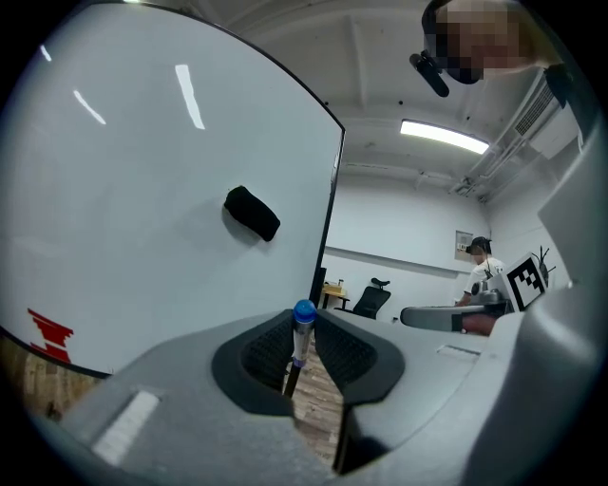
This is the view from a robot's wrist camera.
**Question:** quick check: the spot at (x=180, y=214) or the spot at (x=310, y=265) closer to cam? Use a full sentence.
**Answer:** Out of the spot at (x=180, y=214) and the spot at (x=310, y=265), closest to the camera is the spot at (x=180, y=214).

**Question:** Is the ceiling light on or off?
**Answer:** Switched on.

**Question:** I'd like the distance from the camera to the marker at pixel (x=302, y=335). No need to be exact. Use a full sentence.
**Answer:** Looking through the camera, the marker at pixel (x=302, y=335) is about 10 cm away.

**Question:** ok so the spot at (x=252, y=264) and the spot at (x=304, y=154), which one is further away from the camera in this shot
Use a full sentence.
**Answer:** Between the spot at (x=252, y=264) and the spot at (x=304, y=154), the one lying at greater depth is the spot at (x=304, y=154).

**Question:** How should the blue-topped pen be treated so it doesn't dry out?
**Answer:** Keep it tightly capped.

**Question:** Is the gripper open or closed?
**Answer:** The gripper is closed around an object.

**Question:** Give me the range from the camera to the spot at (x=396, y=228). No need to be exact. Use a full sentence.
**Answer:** Seen from the camera, the spot at (x=396, y=228) lies at a depth of 239 cm.

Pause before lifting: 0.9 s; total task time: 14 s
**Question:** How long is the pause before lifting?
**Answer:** The pause before lifting is 0.9 s.

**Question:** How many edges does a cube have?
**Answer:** Twelve edges.

